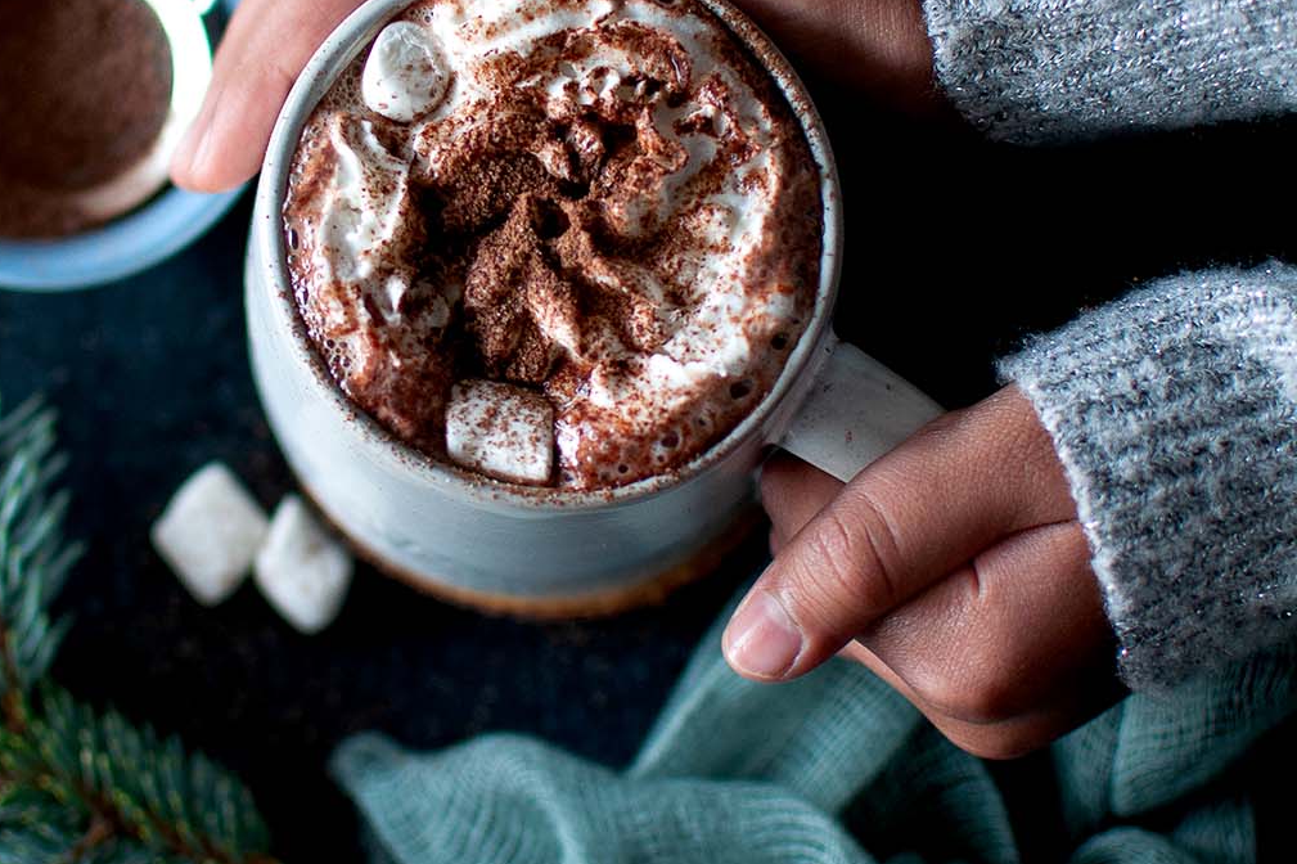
Give me the direct distance from the surface at (1234, 496) to the grey ceramic mug @ (513, 513). In m, please. Roughly is fine.
0.12 m
Looking at this photo, is the surface at (201, 365) farther from the camera than the grey ceramic mug @ (513, 513)? (yes/no)
Yes
In the actual world, the surface at (1260, 57) is how far from the hot chocolate @ (554, 224)? In m, please. Roughly is fine.
0.12 m
How far does the hot chocolate @ (554, 224) lie from the point of view of this shot? In m, please. Roughly is fine.
0.38 m
Estimate how far from the lens the surface at (1260, 57) is. In m, please. Roughly is fine.
0.42 m
